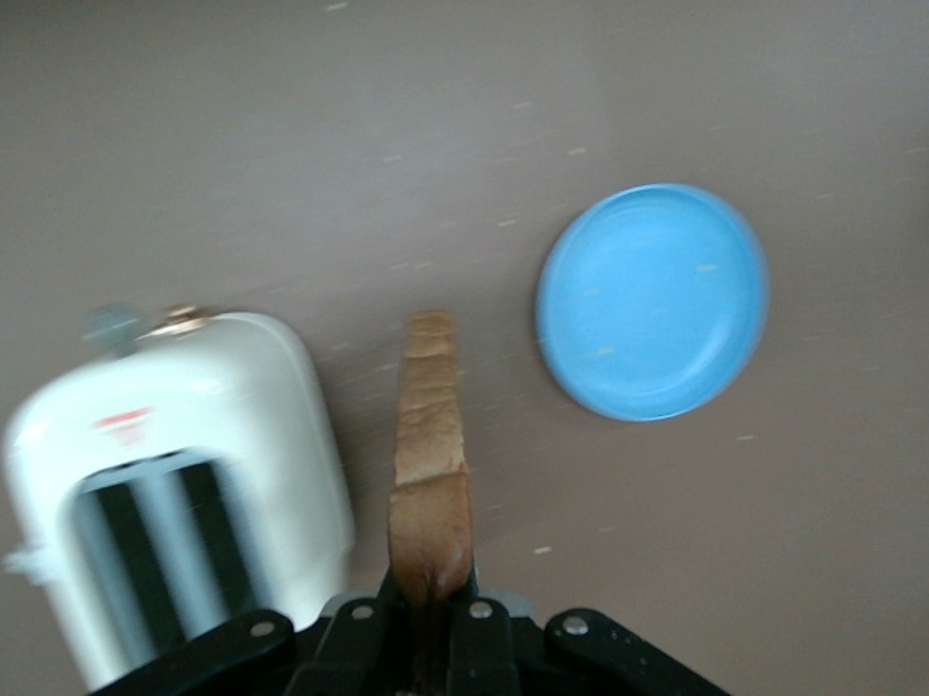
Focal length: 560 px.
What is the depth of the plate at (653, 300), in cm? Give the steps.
Real size ≈ 19.9 cm
Edge pixels: (652, 184), (652, 419)
Apparent size = 419 − 184 = 235 px
Depth = focal length × real size / apparent size = 560 × 19.9 / 235 = 47.4 cm
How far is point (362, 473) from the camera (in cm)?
47.1
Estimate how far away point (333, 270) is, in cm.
43.7
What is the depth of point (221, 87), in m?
0.400
